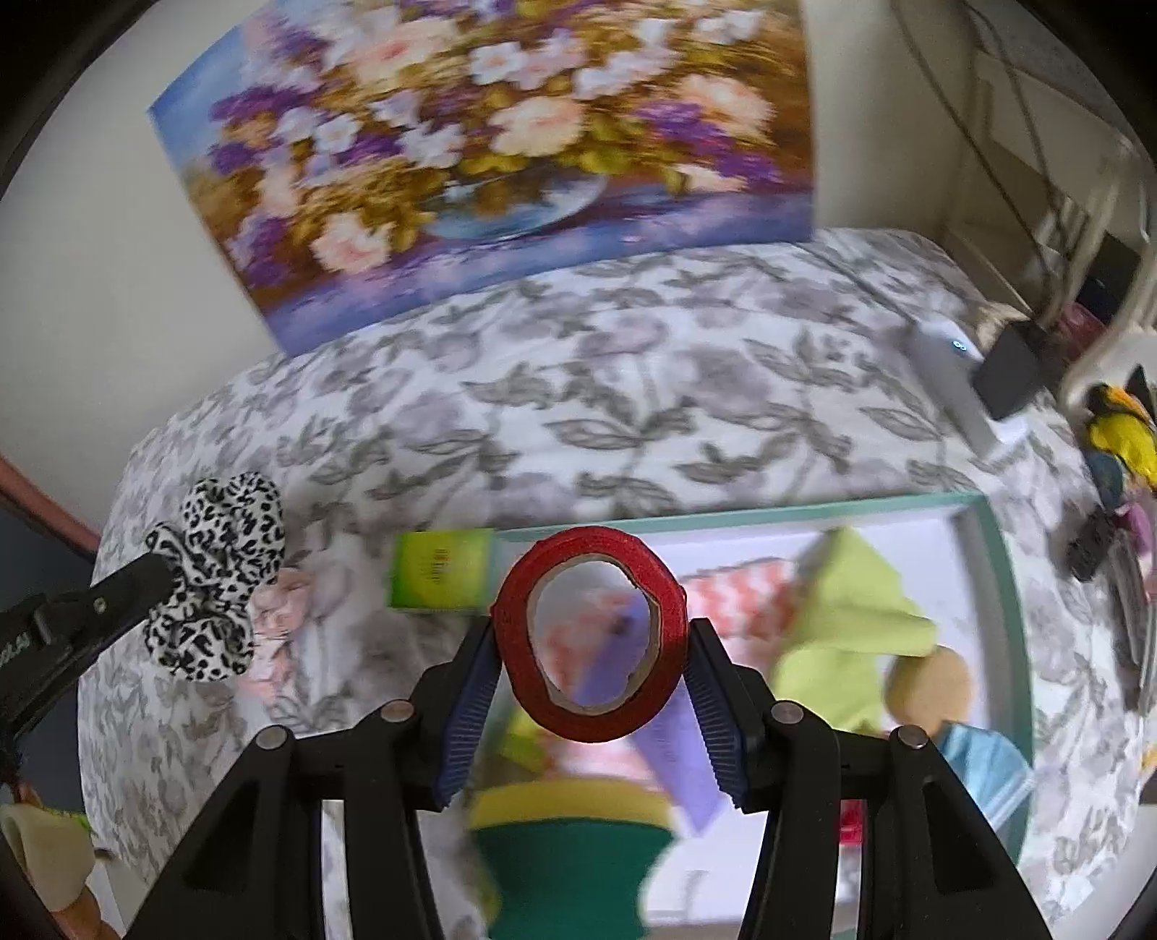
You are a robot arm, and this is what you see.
Along the camera's viewing axis, the red tape roll at <588, 543> is 117 mm out.
The estimated width of the red tape roll at <588, 543> is 50 mm.
